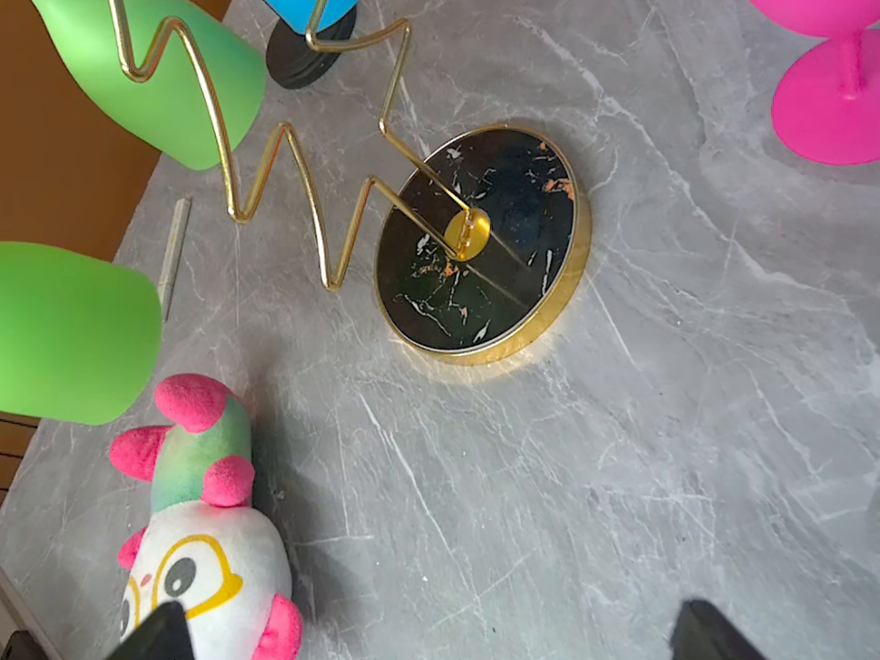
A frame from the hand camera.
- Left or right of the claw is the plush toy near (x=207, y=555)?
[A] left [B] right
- A
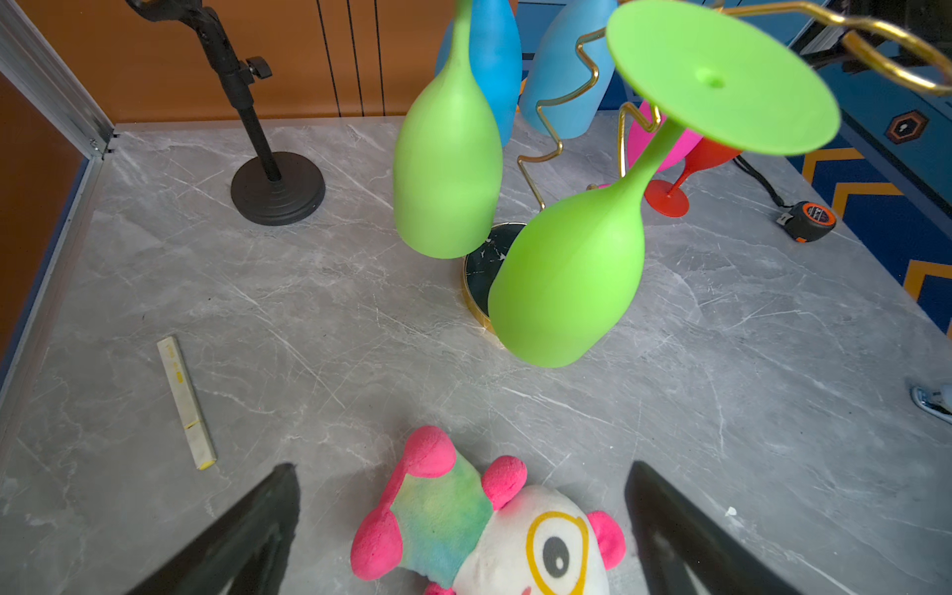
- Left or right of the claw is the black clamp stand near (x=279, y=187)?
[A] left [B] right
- A
